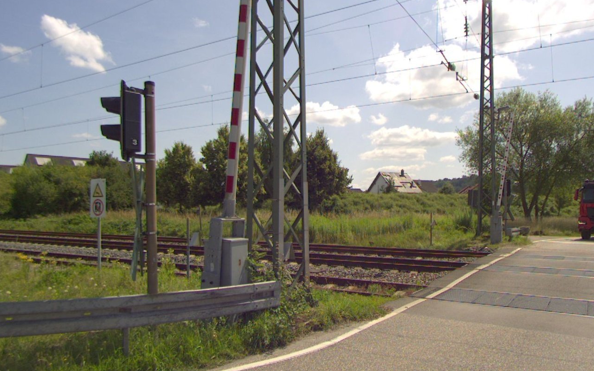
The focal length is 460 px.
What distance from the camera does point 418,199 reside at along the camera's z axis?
5900cm

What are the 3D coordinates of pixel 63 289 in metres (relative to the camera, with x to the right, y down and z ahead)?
(-3.99, 1.72, 7.93)

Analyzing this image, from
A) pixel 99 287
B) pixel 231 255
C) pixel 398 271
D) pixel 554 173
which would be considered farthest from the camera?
pixel 554 173

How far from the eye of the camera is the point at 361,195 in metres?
52.8

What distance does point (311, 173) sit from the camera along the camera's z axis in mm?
45995

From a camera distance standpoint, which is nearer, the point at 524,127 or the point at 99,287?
the point at 99,287

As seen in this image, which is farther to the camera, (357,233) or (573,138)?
(573,138)

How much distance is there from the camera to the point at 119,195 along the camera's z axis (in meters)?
51.4

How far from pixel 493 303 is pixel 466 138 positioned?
37.1m

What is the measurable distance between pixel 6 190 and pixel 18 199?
714 cm

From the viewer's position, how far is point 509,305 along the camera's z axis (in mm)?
7586

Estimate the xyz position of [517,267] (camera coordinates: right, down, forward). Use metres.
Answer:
(5.85, 2.10, 11.82)

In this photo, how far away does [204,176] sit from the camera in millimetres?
40835

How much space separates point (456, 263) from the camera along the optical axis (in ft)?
46.0

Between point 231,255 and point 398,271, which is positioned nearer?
point 231,255

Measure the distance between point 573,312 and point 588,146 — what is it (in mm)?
37306

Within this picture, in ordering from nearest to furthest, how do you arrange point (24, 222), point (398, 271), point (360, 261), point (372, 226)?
1. point (398, 271)
2. point (360, 261)
3. point (372, 226)
4. point (24, 222)

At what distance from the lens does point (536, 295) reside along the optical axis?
8446mm

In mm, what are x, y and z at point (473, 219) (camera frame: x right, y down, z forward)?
(9301, 1722, 23661)

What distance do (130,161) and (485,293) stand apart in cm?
690

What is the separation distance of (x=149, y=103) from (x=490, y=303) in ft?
20.4

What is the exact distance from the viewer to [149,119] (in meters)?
5.12

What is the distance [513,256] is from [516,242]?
5.27 metres
